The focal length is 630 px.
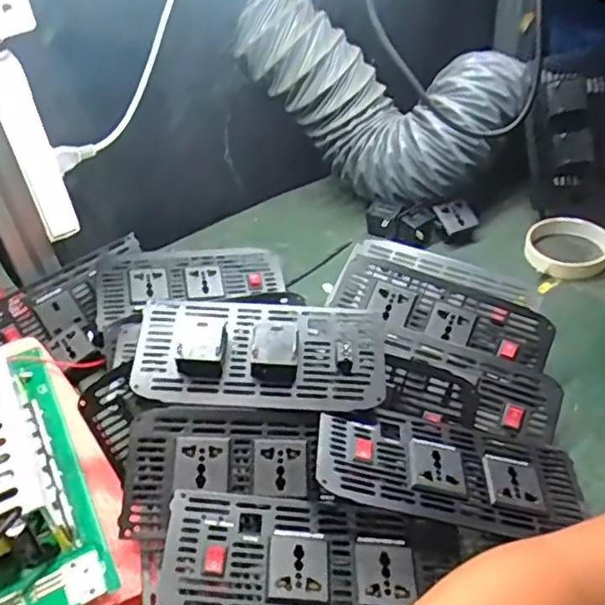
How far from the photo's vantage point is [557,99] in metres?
0.696

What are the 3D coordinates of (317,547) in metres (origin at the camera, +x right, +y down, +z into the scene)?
(0.009, 0.159, 0.410)

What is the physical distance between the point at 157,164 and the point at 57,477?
15.89 inches

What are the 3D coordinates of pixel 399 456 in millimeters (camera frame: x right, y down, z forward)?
(68, 107, 444)

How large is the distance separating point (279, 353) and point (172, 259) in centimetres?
24.4

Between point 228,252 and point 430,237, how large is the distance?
0.231 m

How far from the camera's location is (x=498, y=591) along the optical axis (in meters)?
0.335

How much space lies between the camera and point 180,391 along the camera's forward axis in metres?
0.463

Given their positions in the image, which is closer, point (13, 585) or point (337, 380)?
point (13, 585)

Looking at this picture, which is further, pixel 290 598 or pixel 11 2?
pixel 11 2

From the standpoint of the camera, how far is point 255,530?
41.3 cm

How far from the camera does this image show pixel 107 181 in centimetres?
70.4

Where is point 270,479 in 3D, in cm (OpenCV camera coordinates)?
(-2.2, 12.3, 44.0)

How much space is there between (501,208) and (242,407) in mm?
440

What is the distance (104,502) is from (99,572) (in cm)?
6.1

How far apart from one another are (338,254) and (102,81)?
0.299 metres

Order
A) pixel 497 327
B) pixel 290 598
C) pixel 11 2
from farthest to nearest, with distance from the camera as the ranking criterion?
pixel 497 327 > pixel 11 2 > pixel 290 598

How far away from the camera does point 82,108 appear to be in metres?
0.629

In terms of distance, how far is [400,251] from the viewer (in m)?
0.634

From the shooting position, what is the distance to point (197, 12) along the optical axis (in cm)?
64.2

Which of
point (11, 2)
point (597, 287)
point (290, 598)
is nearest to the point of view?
point (290, 598)

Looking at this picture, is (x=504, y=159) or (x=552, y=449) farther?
(x=504, y=159)

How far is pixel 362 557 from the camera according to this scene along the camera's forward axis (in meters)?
0.410
